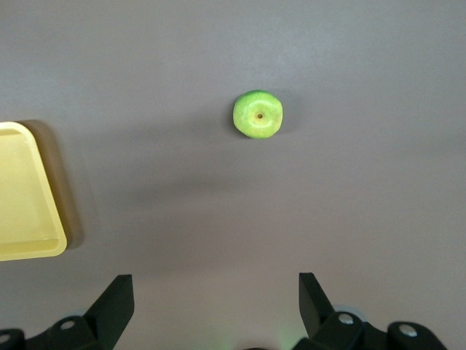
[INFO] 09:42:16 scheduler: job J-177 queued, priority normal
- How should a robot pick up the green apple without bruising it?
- Close the fingers gently around its sides and lift it without squeezing hard.
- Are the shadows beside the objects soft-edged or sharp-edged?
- Soft-edged
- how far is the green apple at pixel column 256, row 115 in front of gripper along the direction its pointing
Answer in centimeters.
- 28.5 cm.
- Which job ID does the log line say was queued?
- J-177
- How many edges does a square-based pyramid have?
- Eight edges
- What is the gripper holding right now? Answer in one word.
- Nothing
